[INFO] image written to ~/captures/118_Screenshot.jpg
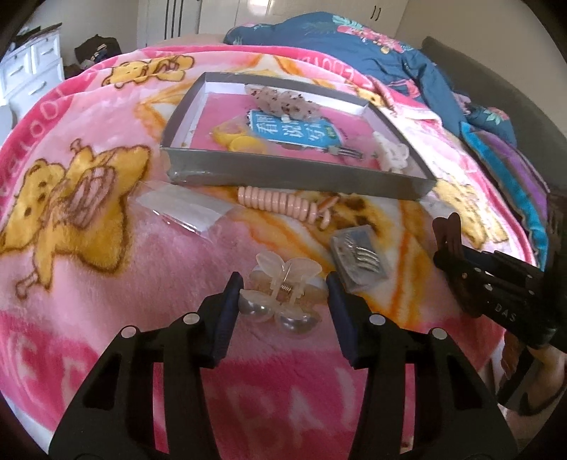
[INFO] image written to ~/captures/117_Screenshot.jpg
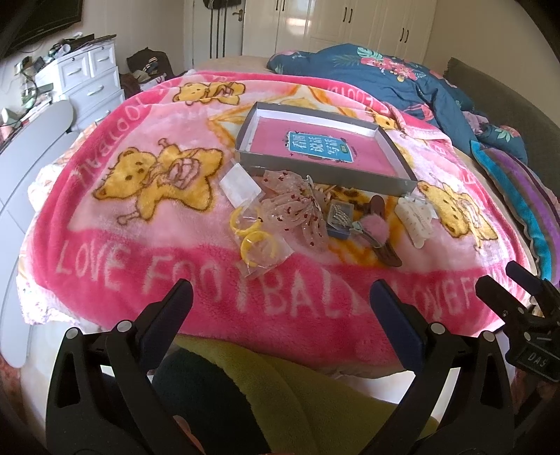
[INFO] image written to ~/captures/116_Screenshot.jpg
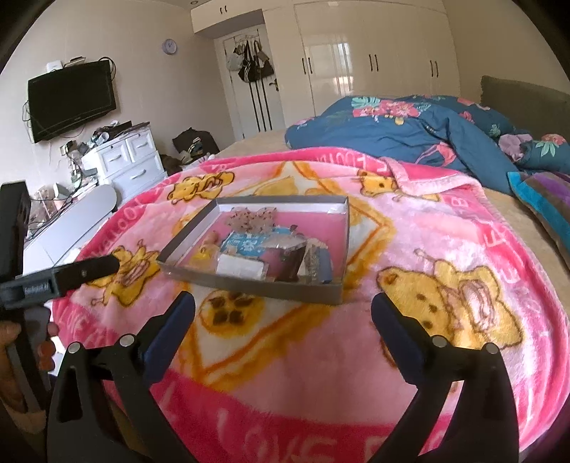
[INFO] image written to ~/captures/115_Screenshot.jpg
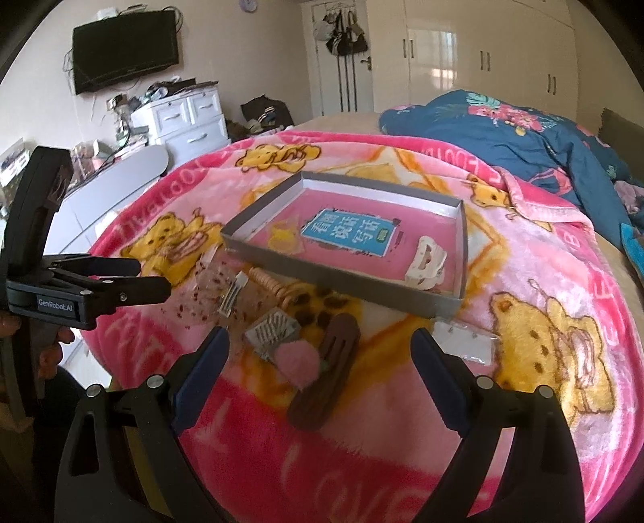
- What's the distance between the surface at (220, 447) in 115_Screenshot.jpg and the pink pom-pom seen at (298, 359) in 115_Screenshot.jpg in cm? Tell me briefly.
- Close to 10.3 centimetres.
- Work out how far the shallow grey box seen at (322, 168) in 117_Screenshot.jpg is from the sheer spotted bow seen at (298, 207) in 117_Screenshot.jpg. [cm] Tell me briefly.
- Approximately 12.1 centimetres.
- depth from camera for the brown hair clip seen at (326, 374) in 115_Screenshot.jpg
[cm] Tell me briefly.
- The depth is 18.9 centimetres.
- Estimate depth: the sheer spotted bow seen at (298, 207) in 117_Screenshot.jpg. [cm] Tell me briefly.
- About 20.8 centimetres.
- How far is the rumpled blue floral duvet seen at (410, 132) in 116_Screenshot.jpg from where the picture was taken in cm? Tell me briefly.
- Close to 51.7 centimetres.
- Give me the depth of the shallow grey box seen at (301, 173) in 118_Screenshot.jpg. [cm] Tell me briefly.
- The shallow grey box seen at (301, 173) in 118_Screenshot.jpg sits about 18.5 centimetres away.
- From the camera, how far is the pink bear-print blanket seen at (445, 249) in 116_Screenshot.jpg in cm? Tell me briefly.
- Roughly 28.9 centimetres.
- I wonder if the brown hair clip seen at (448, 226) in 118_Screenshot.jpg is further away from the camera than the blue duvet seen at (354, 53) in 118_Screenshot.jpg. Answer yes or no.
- No.
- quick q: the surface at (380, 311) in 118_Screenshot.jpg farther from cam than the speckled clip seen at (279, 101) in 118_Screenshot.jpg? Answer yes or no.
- No.
